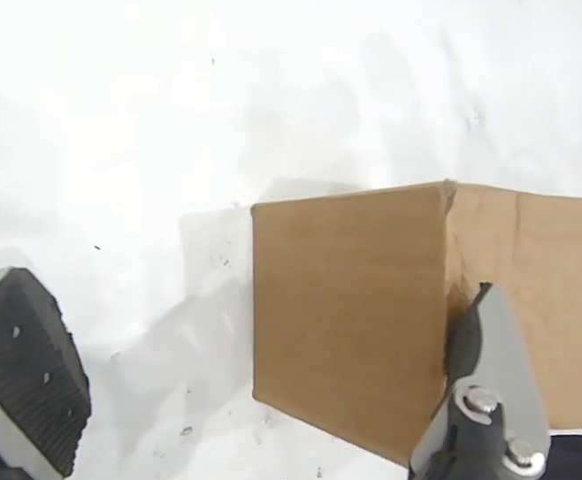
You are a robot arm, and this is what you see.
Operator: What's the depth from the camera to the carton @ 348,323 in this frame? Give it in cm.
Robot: 13.4 centimeters.
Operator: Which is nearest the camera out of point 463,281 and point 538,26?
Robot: Point 463,281.
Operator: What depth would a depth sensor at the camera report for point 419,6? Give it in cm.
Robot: 25.5 centimeters.
